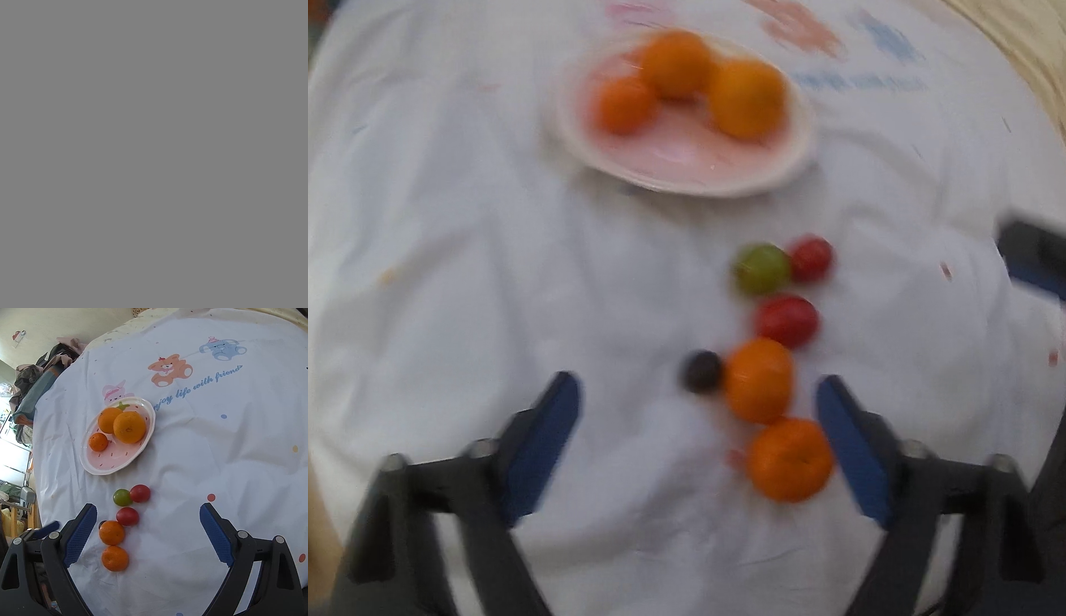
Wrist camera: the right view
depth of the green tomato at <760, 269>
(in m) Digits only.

0.192

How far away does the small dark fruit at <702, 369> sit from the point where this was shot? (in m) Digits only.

0.179

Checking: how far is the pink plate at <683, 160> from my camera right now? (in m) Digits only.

0.229

